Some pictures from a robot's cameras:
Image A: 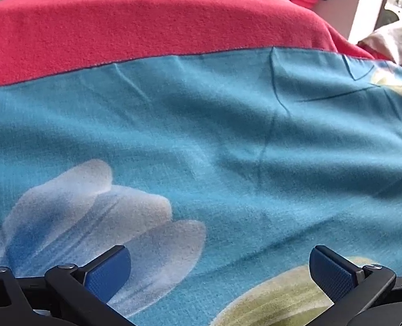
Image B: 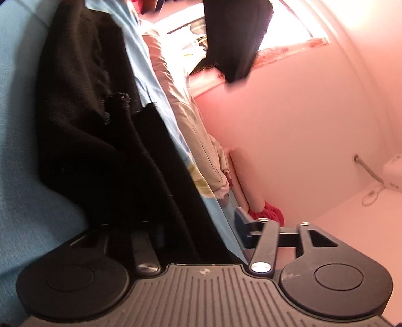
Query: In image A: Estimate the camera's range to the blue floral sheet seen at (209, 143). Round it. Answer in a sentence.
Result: The blue floral sheet seen at (209, 143) sits about 0.23 m away.
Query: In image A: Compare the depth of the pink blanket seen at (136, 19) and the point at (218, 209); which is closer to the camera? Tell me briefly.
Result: The point at (218, 209), I think.
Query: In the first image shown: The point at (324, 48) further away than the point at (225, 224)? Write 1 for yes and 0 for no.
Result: 1
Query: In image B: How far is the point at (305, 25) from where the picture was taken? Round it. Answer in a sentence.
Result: It's 1.34 m away.
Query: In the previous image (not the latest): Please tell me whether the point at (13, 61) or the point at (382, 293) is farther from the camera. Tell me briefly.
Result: The point at (13, 61), I'd say.
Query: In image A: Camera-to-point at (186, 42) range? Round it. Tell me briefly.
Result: Around 0.27 m.
